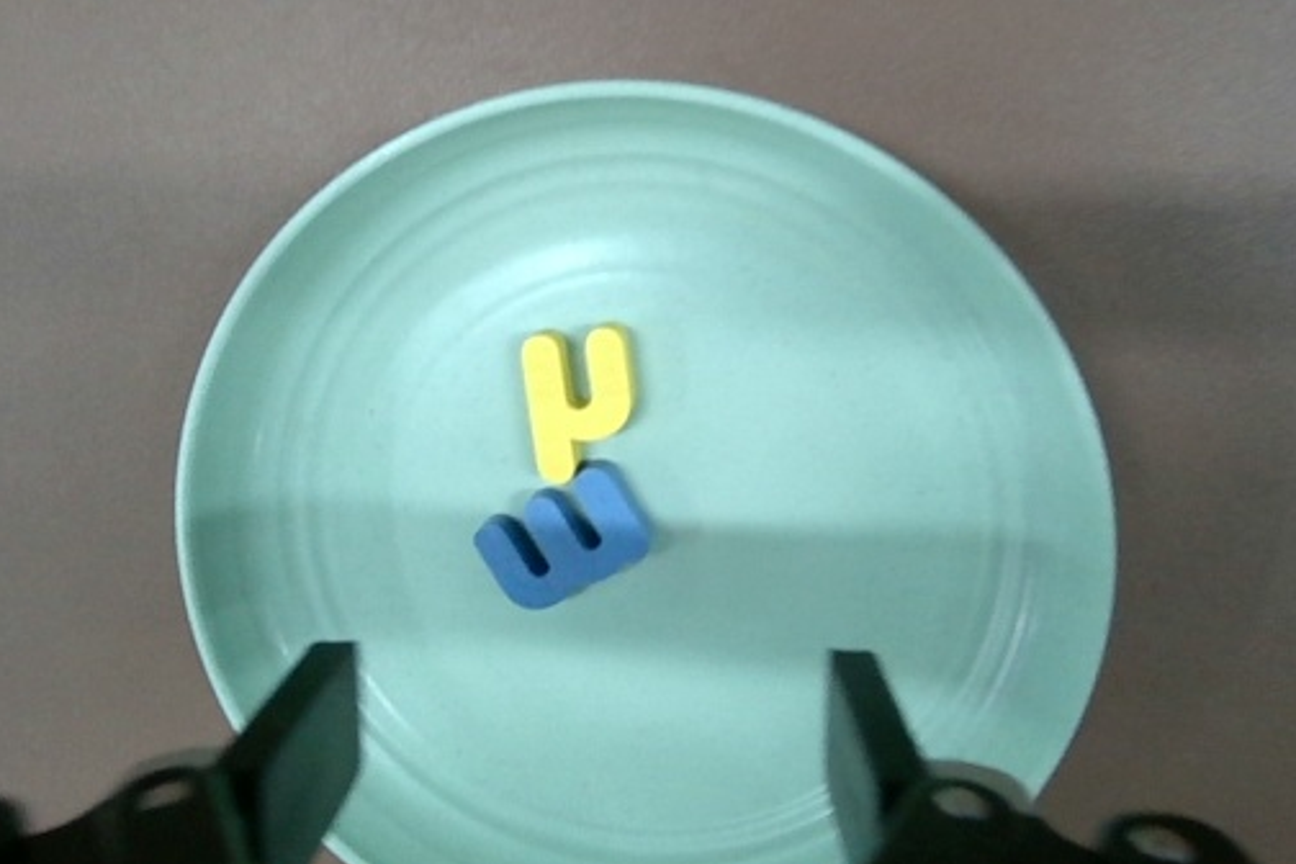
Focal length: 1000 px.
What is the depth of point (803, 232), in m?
0.211
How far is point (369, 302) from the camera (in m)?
0.223
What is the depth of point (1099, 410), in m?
0.221
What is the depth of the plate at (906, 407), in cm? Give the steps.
Real span ≈ 19.8 cm
Edge pixels: (176, 513), (1114, 513)
Span in the image = 1114 - 176 = 938 px
Distance = focal length · real span / span in the image = 1000 · 19.8 / 938 = 21.1 cm
